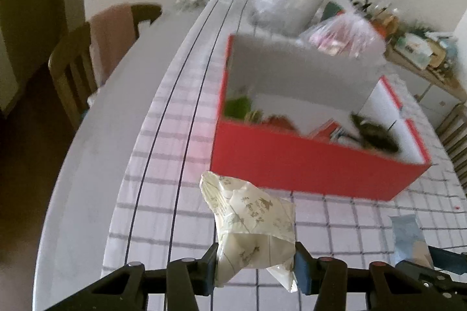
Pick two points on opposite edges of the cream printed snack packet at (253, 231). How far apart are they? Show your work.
Physical size ≈ 4.2 cm
Opposite edges: (216, 233), (294, 230)
Apparent size = √((294 - 216)² + (233 - 230)²) = 78 px
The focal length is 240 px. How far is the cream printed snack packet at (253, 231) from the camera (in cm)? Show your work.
Distance from the camera = focal length × physical size / apparent size = 240 × 4.2 / 78 = 12.9 cm
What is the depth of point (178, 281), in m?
0.080
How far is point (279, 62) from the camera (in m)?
0.362
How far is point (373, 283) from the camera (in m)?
0.077
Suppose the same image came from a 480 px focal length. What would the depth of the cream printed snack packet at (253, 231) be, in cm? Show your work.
Distance from the camera = focal length × physical size / apparent size = 480 × 4.2 / 78 = 25.8 cm
